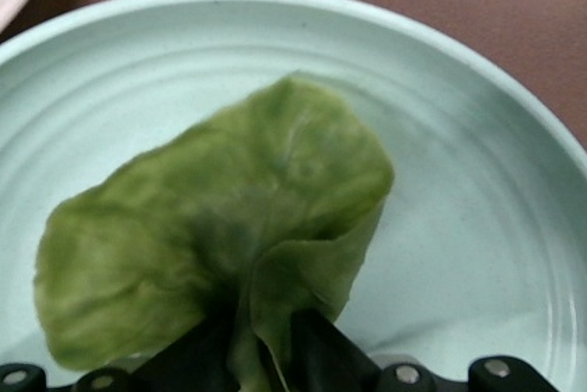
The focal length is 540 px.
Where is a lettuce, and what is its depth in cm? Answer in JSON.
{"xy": [218, 235], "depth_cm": 13.2}
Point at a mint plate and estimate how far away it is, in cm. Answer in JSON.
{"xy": [512, 207], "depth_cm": 13.8}
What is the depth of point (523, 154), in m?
0.13
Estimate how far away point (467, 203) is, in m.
0.14
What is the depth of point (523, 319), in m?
0.15
